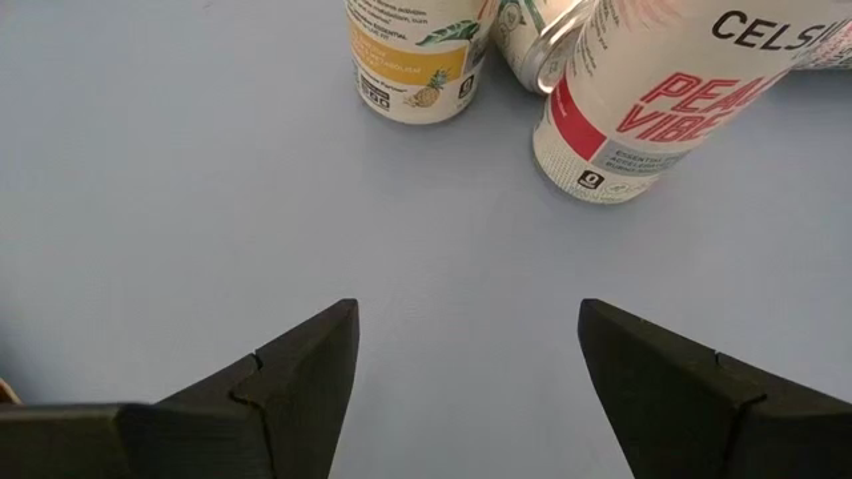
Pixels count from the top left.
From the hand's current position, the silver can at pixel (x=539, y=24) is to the right.
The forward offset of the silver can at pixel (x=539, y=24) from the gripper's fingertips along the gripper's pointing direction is 3.5 inches.
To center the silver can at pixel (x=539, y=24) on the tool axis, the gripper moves 1.3 inches right and 3.1 inches up.
